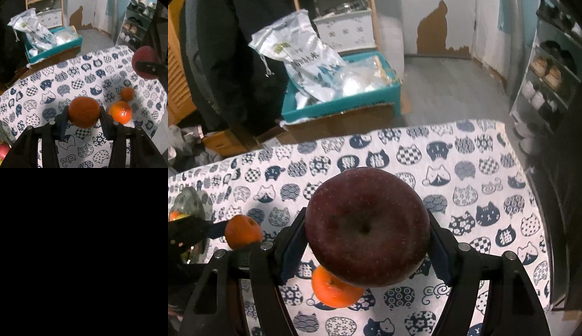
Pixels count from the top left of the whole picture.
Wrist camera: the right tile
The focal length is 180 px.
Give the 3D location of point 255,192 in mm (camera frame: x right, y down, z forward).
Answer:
(-229, 49, 278)

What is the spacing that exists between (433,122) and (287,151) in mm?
749

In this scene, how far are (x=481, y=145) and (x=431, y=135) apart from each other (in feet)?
0.339

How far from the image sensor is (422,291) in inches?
7.34

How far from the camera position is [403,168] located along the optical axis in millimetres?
285

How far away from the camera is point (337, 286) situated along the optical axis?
0.522 feet

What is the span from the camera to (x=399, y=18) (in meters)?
0.708

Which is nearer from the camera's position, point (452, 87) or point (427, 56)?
point (452, 87)

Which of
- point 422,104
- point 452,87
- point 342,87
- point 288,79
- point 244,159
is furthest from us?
point 452,87

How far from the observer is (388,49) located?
2.870ft

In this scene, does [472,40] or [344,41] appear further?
[472,40]

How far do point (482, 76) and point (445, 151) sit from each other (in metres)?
1.361

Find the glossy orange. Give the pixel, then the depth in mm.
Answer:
(332, 292), 156 mm

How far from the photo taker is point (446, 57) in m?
1.320

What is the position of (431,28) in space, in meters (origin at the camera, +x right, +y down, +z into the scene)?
(0.503, -1.177, 1.088)

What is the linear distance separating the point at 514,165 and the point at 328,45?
0.647 metres

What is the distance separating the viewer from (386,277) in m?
0.073

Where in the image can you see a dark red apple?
(367, 232)

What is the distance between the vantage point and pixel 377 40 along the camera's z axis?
55.8 cm
